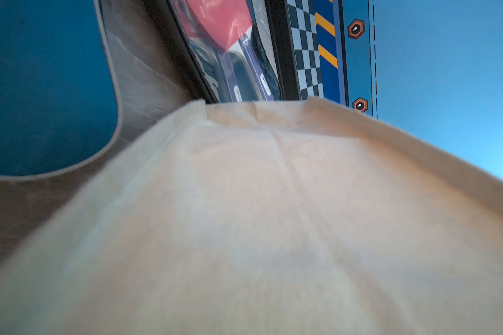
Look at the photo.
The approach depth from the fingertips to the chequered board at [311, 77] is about 412 millimetres.
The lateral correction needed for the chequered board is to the right.
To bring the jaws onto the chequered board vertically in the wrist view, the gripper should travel 47 millimetres up.
